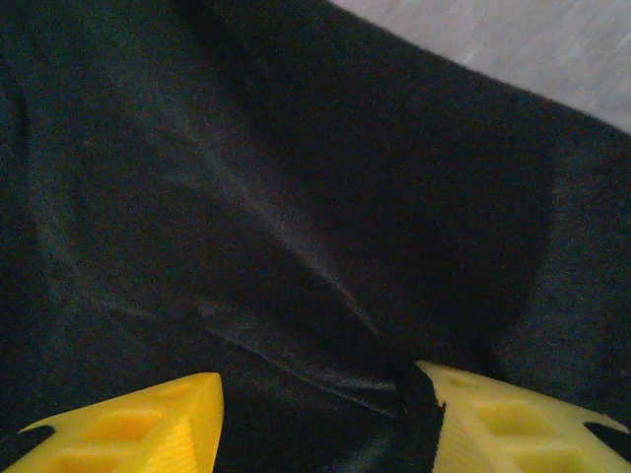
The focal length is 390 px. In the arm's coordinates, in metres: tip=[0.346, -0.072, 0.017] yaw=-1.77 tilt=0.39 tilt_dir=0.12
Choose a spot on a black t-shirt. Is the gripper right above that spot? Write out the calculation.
Black t-shirt: pixel (296, 197)
Going straight down, the gripper lands at: (318, 372)
Offset right in the picture ≈ -0.006 m
Offset up in the picture ≈ 0.044 m
Picture right, in the arm's axes = (cos(yaw), sin(yaw)) = (cos(-1.77), sin(-1.77)) = (-0.198, -0.980)
Picture up, in the arm's axes = (-sin(yaw), cos(yaw)) = (0.980, -0.198)
Move = offset right × picture right + offset up × picture up = -0.006 × (-0.198, -0.980) + 0.044 × (0.980, -0.198) = (0.044, -0.003) m
Target = tip + move = (0.346, -0.072) + (0.044, -0.003) = (0.390, -0.075) m
Distance to move = √(0.044² + (-0.003)²) = 0.044 m
Lined up (within 0.02 m)? 0.044 ≥ 0.02, so no
